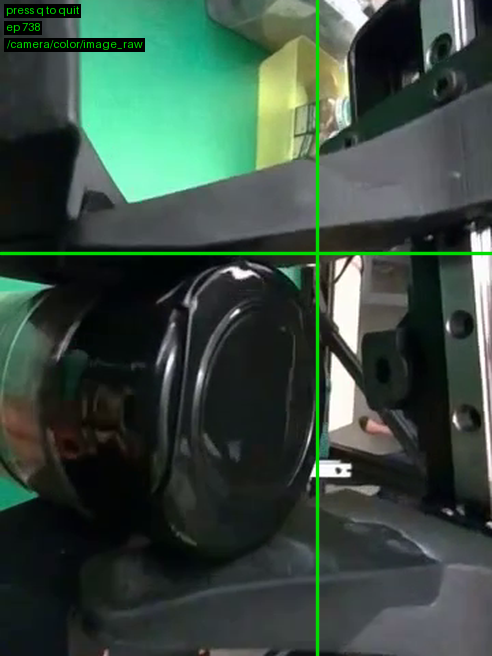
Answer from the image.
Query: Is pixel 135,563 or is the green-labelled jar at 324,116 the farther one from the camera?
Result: The green-labelled jar at 324,116.
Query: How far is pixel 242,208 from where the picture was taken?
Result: 2.5 in.
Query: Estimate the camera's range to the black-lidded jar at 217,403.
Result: 2.6 in.
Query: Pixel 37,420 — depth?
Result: 2.8 in.
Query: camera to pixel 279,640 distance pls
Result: 2.4 in.
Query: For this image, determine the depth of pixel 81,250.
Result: 2.5 in.
